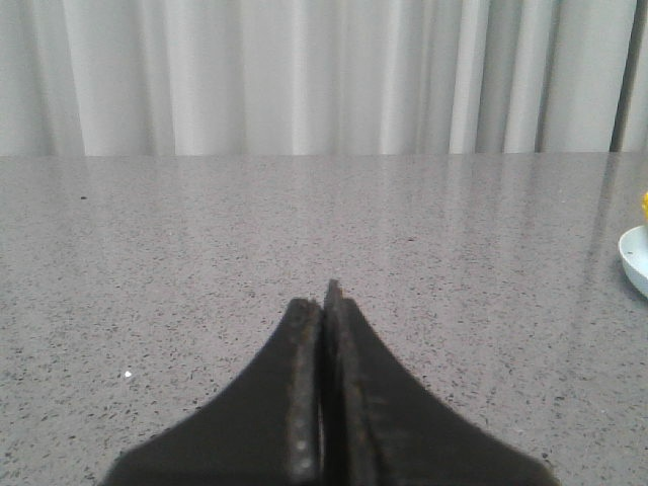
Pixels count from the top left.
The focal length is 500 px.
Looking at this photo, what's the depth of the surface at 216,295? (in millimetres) approx. 336 mm
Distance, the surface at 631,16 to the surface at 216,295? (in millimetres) approx. 700 mm
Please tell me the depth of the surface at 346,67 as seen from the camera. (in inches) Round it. approx. 28 in
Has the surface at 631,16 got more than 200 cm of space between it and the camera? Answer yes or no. no
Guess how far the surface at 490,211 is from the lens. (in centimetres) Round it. approx. 50 cm
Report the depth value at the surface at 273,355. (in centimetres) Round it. approx. 9 cm
